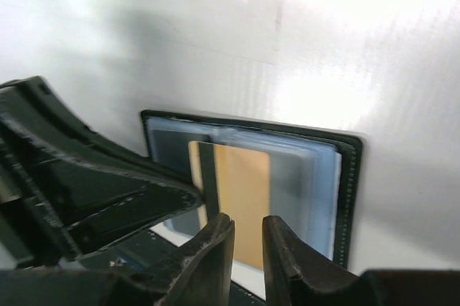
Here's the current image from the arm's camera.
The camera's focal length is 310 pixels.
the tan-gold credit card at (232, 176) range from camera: 193 millimeters
